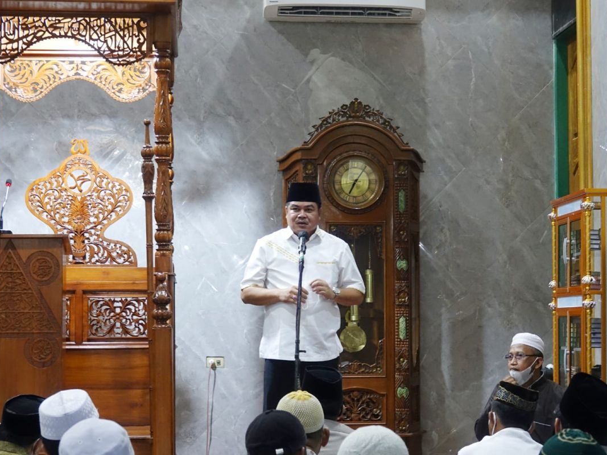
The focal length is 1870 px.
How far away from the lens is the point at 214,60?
13.5 meters

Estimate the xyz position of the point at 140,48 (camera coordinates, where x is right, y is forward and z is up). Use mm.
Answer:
(-832, 9523, 911)

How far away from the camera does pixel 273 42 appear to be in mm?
13557

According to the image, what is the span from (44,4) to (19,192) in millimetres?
3954

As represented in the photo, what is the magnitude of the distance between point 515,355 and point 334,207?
9.95ft

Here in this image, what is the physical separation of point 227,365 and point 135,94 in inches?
92.1

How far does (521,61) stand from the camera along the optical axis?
45.4ft

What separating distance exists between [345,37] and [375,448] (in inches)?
379

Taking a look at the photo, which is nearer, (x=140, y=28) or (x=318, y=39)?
(x=140, y=28)

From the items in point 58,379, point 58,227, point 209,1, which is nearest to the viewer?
point 58,379

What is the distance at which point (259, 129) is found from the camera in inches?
530

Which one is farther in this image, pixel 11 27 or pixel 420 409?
pixel 420 409

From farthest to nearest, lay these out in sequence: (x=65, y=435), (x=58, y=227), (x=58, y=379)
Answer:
(x=58, y=227)
(x=58, y=379)
(x=65, y=435)

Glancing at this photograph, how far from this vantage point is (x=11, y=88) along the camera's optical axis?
39.6 feet

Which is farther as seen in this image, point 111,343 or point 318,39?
point 318,39

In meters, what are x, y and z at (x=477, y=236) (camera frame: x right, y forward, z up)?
(1.27, 13.66, -0.06)

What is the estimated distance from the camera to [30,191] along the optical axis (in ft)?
38.0

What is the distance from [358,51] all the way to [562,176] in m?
1.76

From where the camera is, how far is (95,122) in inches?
522

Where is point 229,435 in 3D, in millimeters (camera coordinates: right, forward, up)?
(-520, 13153, -1467)

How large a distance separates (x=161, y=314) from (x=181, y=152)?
3.98m

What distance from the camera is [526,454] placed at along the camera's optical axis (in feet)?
17.9

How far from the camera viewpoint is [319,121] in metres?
13.4
